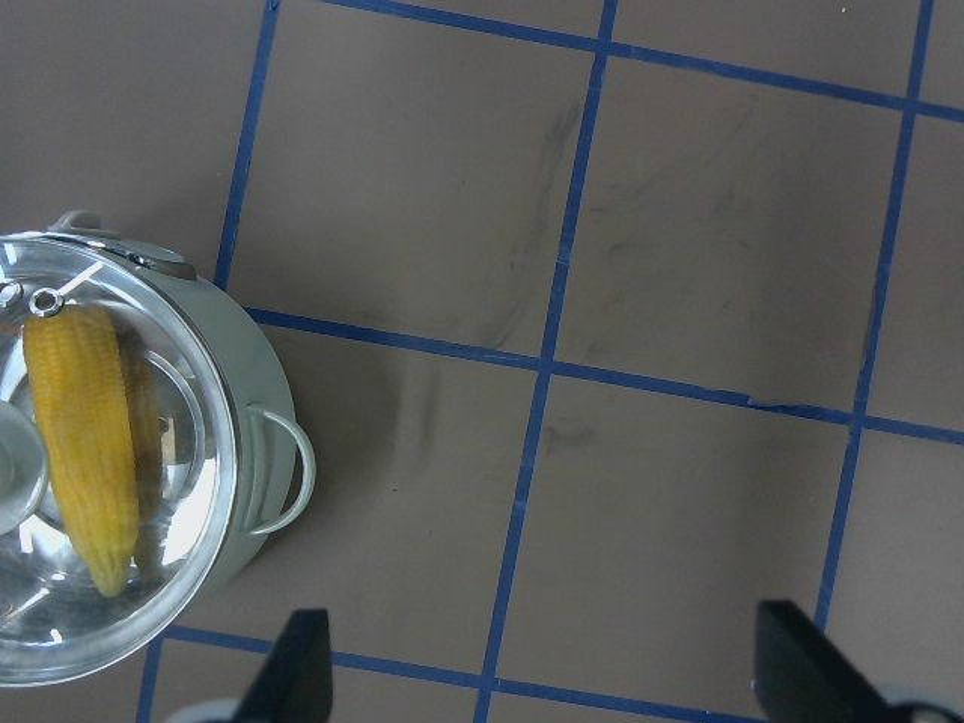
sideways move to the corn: 251 millimeters to the left
